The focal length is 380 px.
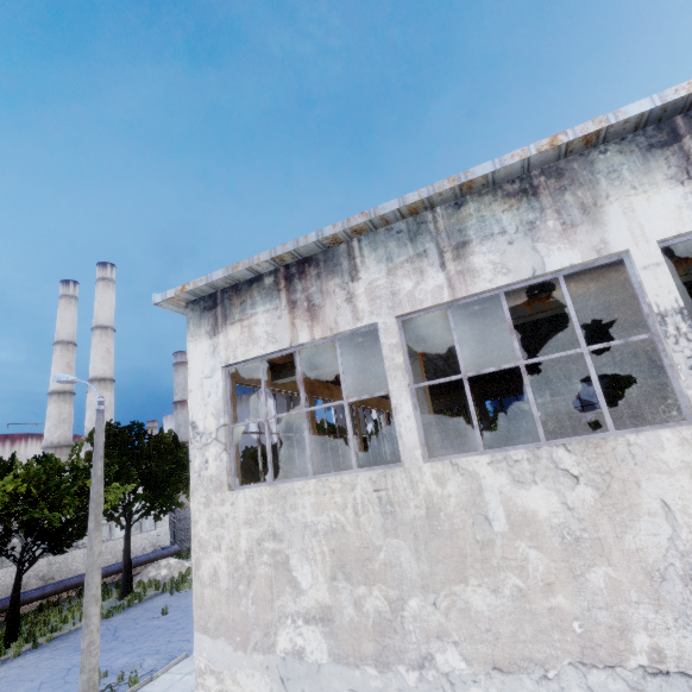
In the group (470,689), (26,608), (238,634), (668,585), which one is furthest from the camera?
(26,608)

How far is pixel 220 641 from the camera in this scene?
711cm

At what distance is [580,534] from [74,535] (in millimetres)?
22643

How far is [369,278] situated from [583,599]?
5960 millimetres

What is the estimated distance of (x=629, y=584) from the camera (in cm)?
487

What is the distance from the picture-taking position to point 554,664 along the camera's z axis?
5018 millimetres

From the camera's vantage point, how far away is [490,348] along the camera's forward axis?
1920cm

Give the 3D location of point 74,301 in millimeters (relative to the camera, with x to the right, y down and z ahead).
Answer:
(-34611, -5691, 49047)

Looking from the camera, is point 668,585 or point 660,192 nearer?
point 668,585

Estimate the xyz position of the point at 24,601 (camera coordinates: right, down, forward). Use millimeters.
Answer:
(-17713, 14040, 21147)

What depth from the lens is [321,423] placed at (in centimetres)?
3497

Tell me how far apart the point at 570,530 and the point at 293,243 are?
6.84m

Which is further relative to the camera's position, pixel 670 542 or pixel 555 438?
pixel 555 438

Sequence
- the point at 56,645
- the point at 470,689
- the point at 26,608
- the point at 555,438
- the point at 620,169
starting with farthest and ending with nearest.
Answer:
1. the point at 26,608
2. the point at 555,438
3. the point at 56,645
4. the point at 620,169
5. the point at 470,689

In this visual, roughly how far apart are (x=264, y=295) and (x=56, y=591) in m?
25.9

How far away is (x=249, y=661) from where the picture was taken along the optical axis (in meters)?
6.79

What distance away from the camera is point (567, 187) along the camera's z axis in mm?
6260

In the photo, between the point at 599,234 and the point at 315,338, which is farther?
the point at 315,338

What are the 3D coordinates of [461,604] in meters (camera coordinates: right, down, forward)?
(1.72, 3.85, 5.61)

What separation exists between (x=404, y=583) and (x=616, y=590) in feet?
9.46

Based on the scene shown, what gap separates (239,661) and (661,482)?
749 centimetres

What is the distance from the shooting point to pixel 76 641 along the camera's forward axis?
54.2ft

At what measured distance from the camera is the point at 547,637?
5.11 meters
